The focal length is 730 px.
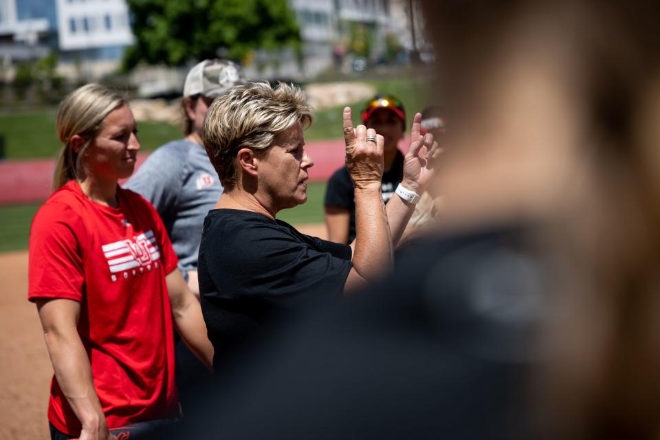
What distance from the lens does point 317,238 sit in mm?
2615

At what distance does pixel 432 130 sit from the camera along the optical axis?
1.40 m

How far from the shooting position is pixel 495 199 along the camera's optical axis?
0.66 metres

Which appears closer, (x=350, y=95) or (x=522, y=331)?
(x=522, y=331)

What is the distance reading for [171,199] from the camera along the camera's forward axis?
11.8 feet

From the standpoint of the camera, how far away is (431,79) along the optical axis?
64cm

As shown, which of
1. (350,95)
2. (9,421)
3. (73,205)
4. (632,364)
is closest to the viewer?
(632,364)

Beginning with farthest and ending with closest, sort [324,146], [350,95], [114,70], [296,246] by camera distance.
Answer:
1. [114,70]
2. [350,95]
3. [324,146]
4. [296,246]

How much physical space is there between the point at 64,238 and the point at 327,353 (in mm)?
2301

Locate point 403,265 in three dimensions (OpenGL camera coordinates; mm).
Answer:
(82, -50, -806)

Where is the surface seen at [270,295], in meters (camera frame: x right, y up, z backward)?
(-0.17, -0.22, -2.08)

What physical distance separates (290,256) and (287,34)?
169ft

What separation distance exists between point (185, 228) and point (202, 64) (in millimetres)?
947

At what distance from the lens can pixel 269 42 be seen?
50969 mm

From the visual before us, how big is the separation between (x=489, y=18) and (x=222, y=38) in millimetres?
51974

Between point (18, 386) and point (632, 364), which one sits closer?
point (632, 364)

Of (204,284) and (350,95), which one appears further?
(350,95)

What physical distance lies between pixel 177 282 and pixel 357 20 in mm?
2476

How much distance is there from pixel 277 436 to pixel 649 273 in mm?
415

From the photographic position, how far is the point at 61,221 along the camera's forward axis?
9.32ft

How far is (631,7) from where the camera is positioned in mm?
572

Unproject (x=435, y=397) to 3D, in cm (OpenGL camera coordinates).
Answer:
(10, -18, -72)

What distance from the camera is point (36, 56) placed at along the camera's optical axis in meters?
75.2
